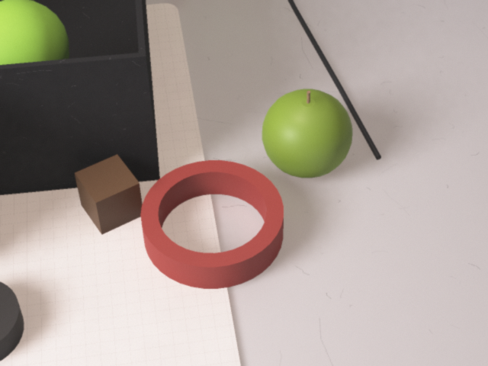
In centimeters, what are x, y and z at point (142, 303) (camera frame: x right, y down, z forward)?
(-6.9, 8.2, 66.2)

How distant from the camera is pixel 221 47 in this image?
852 mm

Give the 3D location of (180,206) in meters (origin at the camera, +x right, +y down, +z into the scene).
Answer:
(-0.047, 0.017, 0.723)

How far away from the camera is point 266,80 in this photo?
0.822 metres

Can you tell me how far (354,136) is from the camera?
2.538 feet

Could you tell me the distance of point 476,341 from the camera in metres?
0.640

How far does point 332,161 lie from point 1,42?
25.2cm

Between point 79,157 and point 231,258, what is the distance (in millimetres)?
143

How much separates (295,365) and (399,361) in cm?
6.7

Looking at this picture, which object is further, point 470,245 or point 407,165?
point 407,165

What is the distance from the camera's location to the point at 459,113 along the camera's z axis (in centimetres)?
78.9

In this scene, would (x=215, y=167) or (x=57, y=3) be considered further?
(x=57, y=3)

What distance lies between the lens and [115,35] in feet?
2.815

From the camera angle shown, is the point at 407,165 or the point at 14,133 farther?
the point at 407,165

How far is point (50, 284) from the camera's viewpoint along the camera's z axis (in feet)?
2.215

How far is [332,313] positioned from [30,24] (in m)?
0.295

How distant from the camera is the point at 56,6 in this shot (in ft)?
2.915
